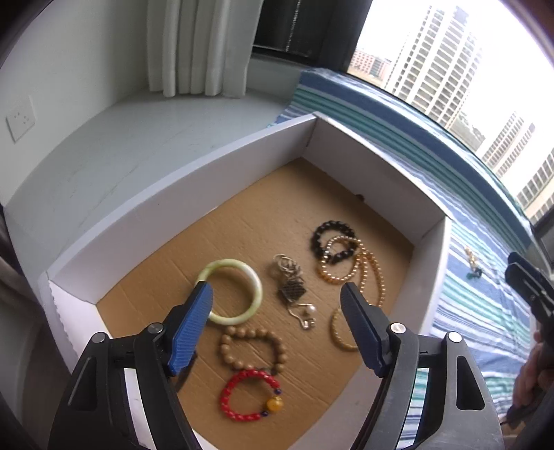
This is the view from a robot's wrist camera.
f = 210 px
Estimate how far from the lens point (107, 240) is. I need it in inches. It's 6.4 in away.
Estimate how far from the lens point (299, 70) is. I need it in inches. It's 19.4 in away.
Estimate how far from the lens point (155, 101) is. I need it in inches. It's 18.5 in away.
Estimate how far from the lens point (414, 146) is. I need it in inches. It's 19.7 in away.
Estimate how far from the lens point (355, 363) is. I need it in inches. It's 8.3 in away.
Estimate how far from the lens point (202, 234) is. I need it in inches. It's 10.6 in away.
